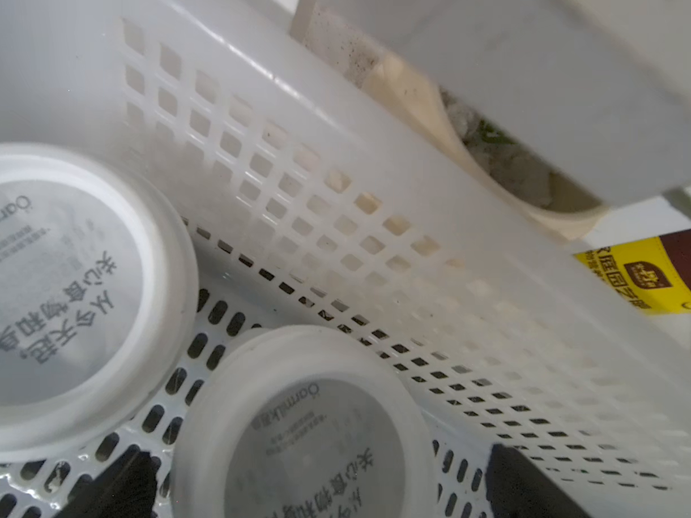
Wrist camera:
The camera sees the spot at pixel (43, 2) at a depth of 9.1 cm.
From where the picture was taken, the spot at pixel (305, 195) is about 11.7 cm away.
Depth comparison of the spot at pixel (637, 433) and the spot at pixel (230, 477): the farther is the spot at pixel (637, 433).
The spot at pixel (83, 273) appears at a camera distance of 9.2 cm.
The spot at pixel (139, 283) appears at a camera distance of 9.2 cm.
